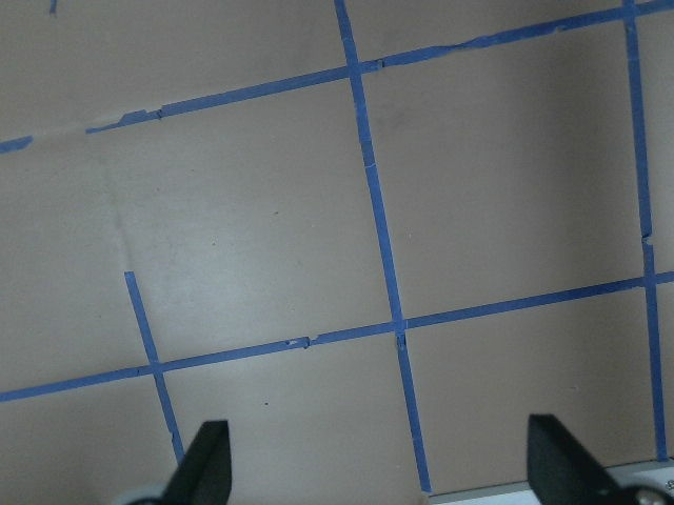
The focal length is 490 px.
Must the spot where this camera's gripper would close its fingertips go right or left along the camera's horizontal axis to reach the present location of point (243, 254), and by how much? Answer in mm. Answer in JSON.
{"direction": "left", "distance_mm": 106}

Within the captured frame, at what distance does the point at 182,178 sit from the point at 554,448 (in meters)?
0.402

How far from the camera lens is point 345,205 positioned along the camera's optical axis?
454mm

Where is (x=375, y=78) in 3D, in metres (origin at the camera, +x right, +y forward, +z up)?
(0.029, 0.432, 0.152)

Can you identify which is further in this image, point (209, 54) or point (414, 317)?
point (414, 317)

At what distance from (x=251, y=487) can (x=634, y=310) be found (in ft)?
1.401

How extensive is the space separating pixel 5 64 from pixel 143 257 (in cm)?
21.1

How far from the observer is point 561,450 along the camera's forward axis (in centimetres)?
12.3

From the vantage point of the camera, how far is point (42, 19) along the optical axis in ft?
1.405

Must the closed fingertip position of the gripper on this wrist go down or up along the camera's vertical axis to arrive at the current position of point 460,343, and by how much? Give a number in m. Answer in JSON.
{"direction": "down", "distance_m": 0.032}

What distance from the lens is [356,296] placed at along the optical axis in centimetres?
47.1

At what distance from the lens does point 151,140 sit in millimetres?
446

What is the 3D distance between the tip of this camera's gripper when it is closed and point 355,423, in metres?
0.358

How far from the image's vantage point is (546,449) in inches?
5.20

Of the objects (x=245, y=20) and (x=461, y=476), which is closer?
(x=245, y=20)

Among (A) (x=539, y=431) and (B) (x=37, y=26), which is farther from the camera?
(B) (x=37, y=26)

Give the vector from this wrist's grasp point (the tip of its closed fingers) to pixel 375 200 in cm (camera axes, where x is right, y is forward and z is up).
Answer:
(1.9, 29.3, 10.6)

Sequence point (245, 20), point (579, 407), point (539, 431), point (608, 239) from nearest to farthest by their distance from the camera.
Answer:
1. point (539, 431)
2. point (245, 20)
3. point (608, 239)
4. point (579, 407)

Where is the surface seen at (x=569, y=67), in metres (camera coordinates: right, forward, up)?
(0.198, 0.426, 0.160)

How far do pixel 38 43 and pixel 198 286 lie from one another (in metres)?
0.260

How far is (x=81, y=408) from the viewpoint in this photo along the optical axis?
0.500 meters

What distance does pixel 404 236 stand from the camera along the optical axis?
459 mm

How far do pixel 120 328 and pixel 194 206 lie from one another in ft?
0.479

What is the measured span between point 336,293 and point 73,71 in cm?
31.4

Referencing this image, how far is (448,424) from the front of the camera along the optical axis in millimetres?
495

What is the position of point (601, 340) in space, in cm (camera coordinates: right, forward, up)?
(25.3, 47.4, -8.9)

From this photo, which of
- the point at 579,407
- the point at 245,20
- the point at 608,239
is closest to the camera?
the point at 245,20
